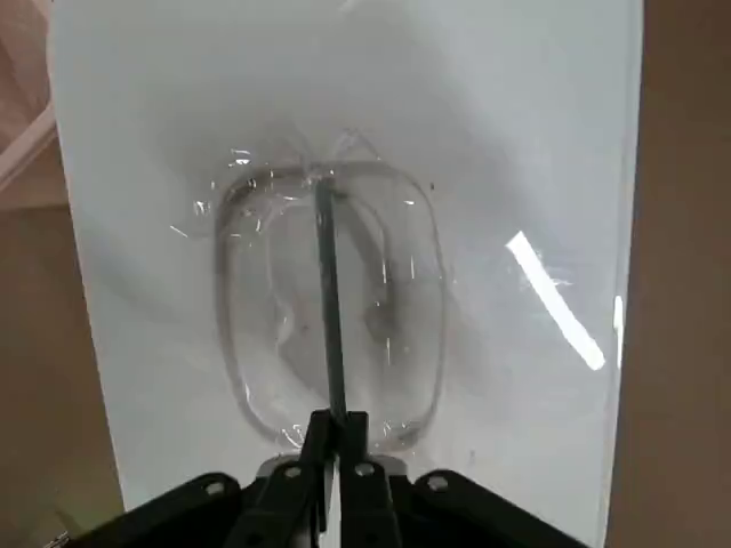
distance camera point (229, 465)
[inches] 8.1
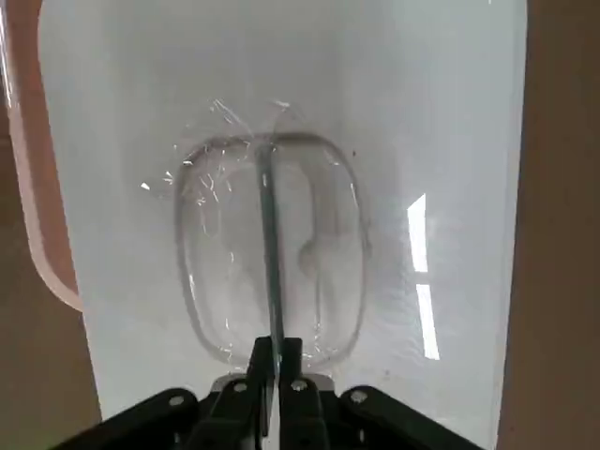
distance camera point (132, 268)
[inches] 8.1
